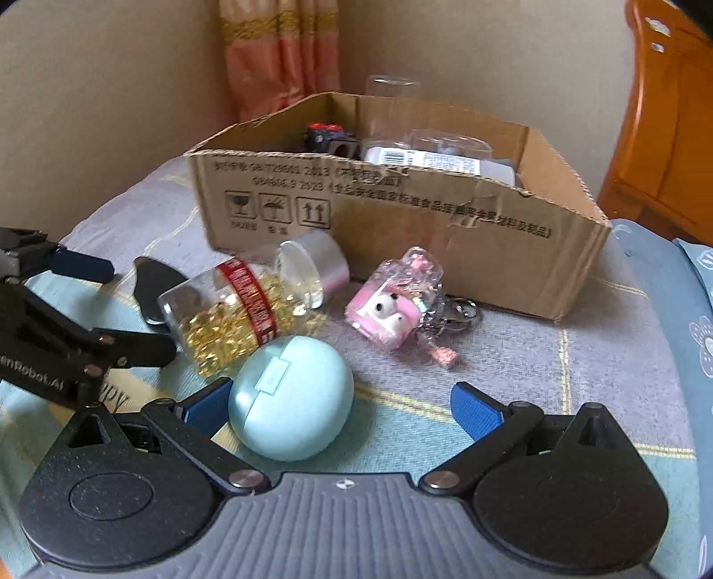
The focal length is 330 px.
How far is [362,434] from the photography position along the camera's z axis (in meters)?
0.140

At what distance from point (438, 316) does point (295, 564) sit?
0.149m

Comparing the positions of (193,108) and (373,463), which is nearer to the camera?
(373,463)

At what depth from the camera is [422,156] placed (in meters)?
0.164

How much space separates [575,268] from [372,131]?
0.294 metres

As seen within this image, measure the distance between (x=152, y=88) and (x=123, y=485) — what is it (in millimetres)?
669

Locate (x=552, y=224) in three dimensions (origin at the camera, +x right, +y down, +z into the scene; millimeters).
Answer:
(104, -40, 139)

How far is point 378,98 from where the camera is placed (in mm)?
270

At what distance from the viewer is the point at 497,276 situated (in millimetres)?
172

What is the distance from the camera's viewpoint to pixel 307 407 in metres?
0.125

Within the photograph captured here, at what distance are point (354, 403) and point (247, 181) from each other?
13.4cm

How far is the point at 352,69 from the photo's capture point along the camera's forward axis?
754 mm

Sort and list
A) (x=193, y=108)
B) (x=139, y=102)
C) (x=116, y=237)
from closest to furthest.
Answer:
(x=116, y=237), (x=139, y=102), (x=193, y=108)

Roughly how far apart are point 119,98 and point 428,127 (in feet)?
1.685

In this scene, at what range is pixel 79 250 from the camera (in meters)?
0.226

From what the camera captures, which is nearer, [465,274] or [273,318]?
[273,318]

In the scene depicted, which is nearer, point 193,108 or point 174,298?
point 174,298

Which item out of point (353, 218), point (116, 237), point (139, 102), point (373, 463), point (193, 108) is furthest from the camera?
point (193, 108)

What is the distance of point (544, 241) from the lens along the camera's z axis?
14.7 cm

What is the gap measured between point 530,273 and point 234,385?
0.525 ft

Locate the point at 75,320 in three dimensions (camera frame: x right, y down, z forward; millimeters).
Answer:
(-190, 10, 178)

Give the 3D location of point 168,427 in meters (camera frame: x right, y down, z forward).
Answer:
(-0.045, 0.031, 0.072)

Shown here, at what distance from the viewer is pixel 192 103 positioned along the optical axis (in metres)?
0.548
